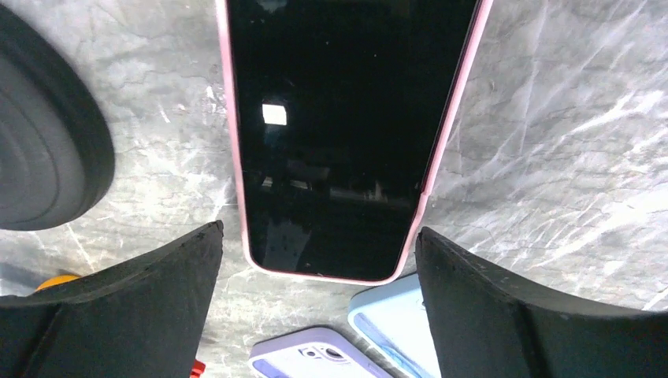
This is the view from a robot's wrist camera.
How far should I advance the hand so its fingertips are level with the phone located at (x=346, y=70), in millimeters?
16 mm
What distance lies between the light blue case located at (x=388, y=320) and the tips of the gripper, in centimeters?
9.6 cm
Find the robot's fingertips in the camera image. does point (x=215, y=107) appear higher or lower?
higher
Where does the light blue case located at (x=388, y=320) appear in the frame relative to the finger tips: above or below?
below
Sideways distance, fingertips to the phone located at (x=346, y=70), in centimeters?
1.0 cm to the right
